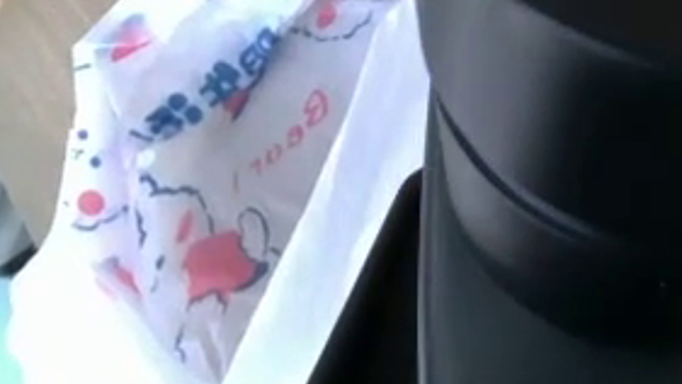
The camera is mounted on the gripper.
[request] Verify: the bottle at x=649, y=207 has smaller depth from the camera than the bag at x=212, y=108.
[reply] Yes.
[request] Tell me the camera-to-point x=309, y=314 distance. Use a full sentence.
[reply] The camera is separated from point x=309, y=314 by 0.211 meters.
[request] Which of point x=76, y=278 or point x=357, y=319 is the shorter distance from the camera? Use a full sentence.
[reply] Between point x=76, y=278 and point x=357, y=319, the one that comes first in depth is point x=357, y=319.
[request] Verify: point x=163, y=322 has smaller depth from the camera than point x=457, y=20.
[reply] No.
